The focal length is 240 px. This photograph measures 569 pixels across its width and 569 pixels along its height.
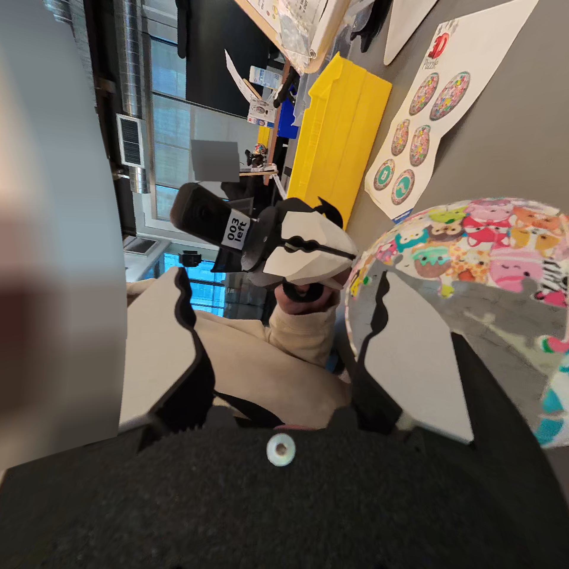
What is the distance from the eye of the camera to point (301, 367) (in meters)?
0.39

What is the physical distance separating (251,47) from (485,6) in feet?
12.07

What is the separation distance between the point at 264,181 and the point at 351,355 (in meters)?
1.77

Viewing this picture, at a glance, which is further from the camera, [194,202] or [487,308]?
[194,202]

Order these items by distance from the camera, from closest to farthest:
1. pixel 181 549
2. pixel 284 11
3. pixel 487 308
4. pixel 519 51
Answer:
1. pixel 181 549
2. pixel 487 308
3. pixel 519 51
4. pixel 284 11

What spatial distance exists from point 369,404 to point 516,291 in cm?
6.8

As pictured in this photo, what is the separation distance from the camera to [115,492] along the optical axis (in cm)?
4.3

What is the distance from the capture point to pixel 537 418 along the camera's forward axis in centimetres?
8.4

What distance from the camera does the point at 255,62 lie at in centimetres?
291.9

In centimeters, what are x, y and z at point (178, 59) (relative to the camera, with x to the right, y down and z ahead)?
(-173.0, -367.0, 388.8)

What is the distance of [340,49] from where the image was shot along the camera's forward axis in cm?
64.3

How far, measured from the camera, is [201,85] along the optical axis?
117.54 inches

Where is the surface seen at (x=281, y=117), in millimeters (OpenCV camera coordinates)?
(-16, -941, 1348)

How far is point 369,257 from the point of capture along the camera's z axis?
13.5 centimetres

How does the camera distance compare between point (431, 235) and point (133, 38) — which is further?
point (133, 38)

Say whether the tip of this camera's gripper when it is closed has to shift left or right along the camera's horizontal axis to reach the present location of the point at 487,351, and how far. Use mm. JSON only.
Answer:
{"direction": "right", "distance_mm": 75}

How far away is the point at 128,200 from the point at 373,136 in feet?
17.51

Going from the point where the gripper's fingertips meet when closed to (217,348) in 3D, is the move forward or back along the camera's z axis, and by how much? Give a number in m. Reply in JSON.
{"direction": "forward", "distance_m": 0.225}

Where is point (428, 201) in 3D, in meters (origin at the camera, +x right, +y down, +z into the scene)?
(0.165, -0.094, 0.273)

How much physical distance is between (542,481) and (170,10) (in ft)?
17.84

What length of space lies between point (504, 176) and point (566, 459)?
198 mm

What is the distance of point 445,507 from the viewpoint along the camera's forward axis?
4.2 centimetres

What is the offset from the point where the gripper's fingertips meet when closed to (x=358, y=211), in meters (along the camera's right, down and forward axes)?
(0.136, -0.123, 0.294)

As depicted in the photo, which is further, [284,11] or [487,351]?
[284,11]

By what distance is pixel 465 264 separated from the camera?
0.09 metres

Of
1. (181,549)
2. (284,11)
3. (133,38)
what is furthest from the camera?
(133,38)

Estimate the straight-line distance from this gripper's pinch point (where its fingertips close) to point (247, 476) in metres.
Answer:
0.11
